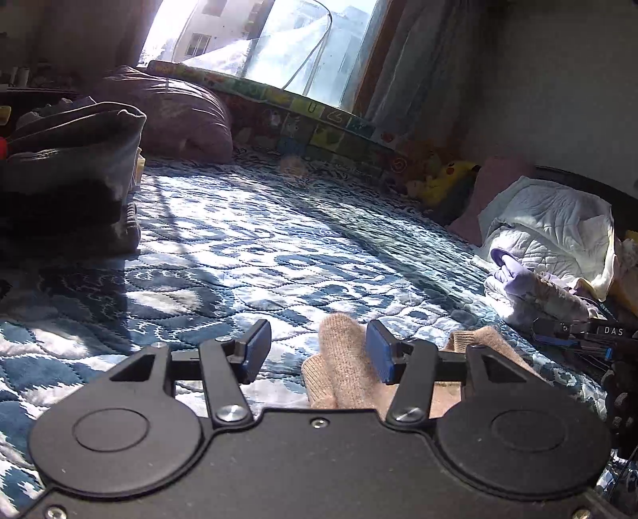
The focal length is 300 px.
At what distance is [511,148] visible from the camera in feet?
4.559

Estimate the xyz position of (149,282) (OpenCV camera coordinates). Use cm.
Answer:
(-17.5, 2.5, 26.8)

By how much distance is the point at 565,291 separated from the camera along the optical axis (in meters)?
0.458

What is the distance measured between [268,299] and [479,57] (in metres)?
2.275

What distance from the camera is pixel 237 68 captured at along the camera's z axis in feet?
4.347

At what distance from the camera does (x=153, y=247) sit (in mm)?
337

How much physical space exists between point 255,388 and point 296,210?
608 millimetres

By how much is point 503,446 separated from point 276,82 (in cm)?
171.9

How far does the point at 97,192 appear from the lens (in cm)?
26.0

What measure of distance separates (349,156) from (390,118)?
1.151ft

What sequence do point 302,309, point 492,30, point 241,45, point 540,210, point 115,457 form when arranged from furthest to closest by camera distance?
point 492,30 > point 241,45 > point 540,210 > point 302,309 > point 115,457

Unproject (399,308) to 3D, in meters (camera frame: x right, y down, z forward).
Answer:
(0.113, 0.073, 0.413)

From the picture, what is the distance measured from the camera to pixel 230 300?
29.4cm

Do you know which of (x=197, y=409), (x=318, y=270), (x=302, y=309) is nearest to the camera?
(x=197, y=409)

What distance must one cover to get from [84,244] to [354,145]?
1.634m

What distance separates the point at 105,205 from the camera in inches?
10.55

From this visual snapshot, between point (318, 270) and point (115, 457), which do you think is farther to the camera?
point (318, 270)

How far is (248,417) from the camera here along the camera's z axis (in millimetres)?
60

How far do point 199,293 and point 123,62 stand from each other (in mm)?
1676

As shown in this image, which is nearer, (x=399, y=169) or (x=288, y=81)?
(x=288, y=81)

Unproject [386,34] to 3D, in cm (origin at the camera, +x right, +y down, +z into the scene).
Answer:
(40.6, -136.8, 142.2)

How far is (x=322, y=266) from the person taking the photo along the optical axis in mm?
454

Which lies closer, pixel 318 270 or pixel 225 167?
pixel 318 270
